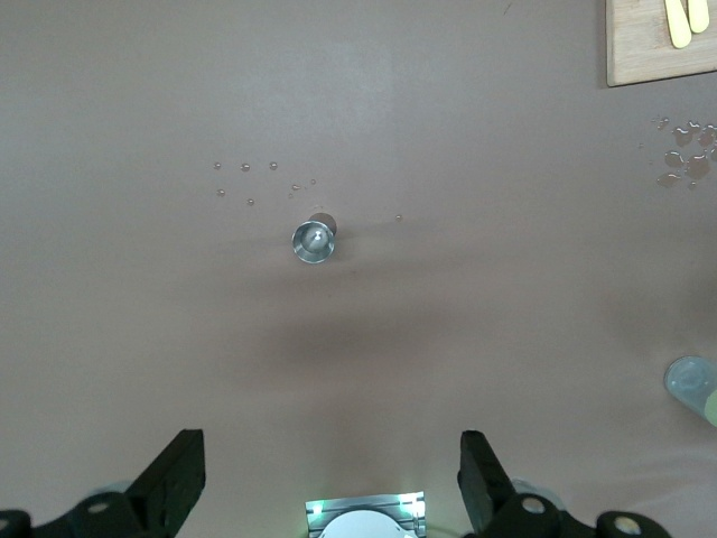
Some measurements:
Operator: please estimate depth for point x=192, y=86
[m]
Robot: ~0.55 meters
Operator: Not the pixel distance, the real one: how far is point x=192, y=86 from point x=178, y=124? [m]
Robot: ~0.05 meters
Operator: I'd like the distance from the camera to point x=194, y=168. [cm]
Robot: ~58 centimeters
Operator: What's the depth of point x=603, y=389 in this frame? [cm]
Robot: ~67 centimeters
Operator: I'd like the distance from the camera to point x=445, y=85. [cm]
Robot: ~56 centimeters
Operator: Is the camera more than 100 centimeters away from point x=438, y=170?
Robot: no
